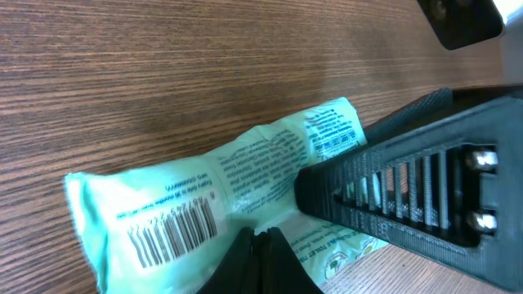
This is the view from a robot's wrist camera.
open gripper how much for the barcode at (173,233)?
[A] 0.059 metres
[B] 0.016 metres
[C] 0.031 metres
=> B
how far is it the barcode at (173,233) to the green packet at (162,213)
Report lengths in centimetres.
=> 0.8 centimetres
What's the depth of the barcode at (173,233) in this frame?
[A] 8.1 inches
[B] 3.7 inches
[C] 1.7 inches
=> B
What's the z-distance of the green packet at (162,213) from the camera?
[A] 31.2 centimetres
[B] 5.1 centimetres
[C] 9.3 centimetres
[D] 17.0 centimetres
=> C
